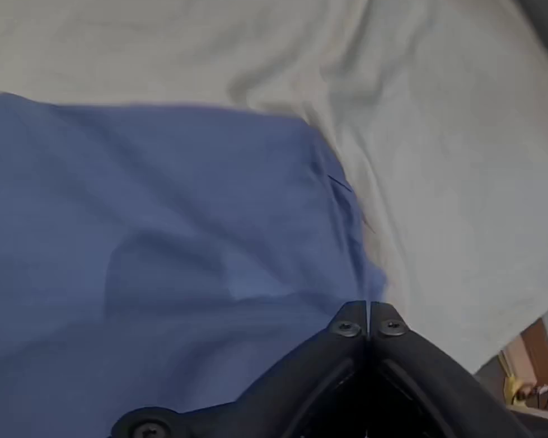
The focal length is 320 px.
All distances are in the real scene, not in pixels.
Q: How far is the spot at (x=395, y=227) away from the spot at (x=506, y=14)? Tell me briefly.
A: Approximately 81.4cm.
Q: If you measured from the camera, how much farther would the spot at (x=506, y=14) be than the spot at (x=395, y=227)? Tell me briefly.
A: Approximately 33.7cm.
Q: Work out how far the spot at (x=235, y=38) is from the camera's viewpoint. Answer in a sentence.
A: It's 22.6cm away.
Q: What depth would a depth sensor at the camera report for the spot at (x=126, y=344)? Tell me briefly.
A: Maybe 16.6cm.
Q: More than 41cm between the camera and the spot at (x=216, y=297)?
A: no
